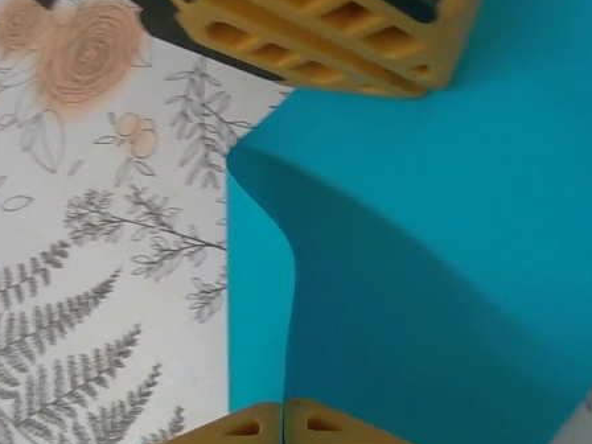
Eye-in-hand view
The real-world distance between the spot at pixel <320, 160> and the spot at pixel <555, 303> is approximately 6.2 cm.
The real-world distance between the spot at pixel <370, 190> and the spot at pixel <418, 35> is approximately 3.7 cm.
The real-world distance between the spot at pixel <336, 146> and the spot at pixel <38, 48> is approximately 12.8 cm.
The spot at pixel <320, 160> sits 13.3 cm from the camera.
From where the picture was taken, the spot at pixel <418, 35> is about 9.9 cm away.
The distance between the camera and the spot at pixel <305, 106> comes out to 14.1 cm.
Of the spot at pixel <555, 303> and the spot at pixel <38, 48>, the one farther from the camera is the spot at pixel <38, 48>.
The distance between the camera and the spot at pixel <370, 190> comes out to 12.2 cm.
